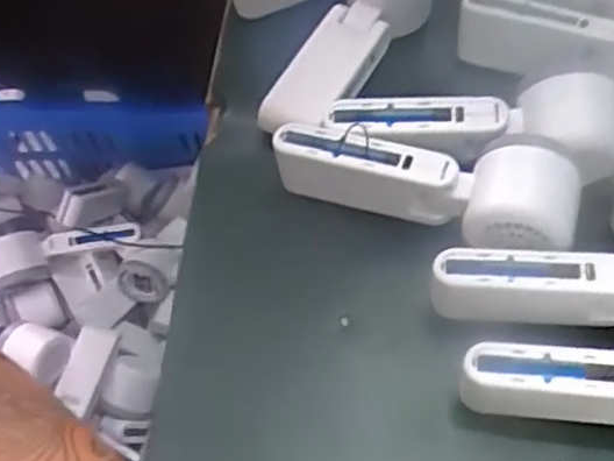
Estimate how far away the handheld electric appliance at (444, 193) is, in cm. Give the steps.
Edges: (277, 168), (580, 201)
Actual size ≈ 16.4 cm
Size in the image = sqrt((580 - 277)^2 + (201 - 168)^2) = 305 px
Focal length ≈ 730 px
Distance from the camera = focal length * actual size / size in the image = 730 * 16.4 / 305 = 39.3 cm
